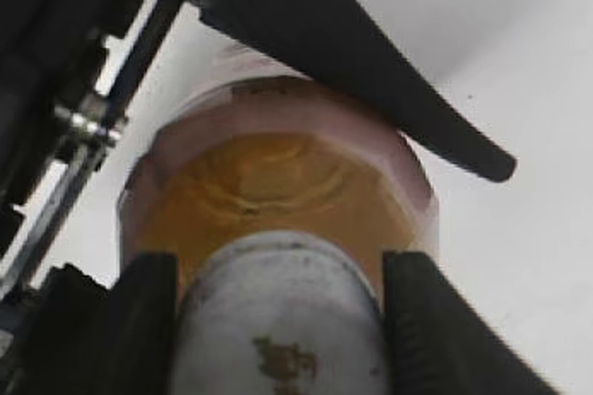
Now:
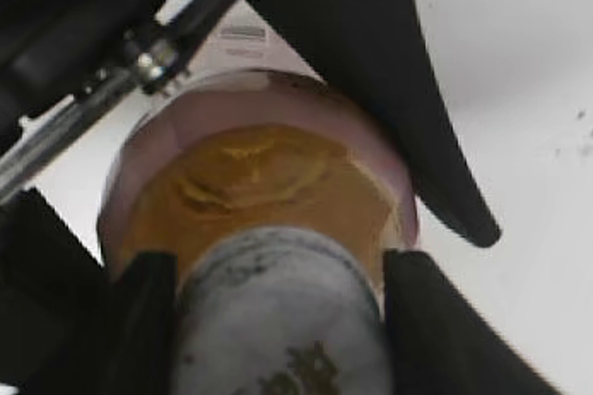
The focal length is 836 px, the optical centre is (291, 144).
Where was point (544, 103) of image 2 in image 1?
[578, 0]
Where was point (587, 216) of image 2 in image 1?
out of view
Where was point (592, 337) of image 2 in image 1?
out of view
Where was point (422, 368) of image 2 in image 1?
on the gripper
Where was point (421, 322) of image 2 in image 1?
on the gripper
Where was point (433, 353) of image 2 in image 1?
on the gripper
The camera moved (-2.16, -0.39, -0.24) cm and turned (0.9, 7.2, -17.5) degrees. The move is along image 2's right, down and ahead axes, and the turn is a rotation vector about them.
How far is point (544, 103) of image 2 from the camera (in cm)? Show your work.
Same point in image 1: (578, 0)
Lens distortion: small
Without the rotation = (578, 0) rotated by (-0.9, -7.2, 17.5) degrees = (492, 92)
Disparity in x = 492 - 544 = -52 px
Pixels from centre = 492 - 291 = 201 px
Depth = (focal length × move right - pixels from centre × move ahead) / disparity = (836 × (-2.16) - 201 × (-0.24)) / (-52) = (-1805.76 - (-48.24)) / (-52) = -1757.52 / (-52) = 33.8 cm
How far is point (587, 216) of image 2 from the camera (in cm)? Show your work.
Same point in image 1: out of view, so can't triangulate
Estimated depth ≈ 34.2 cm
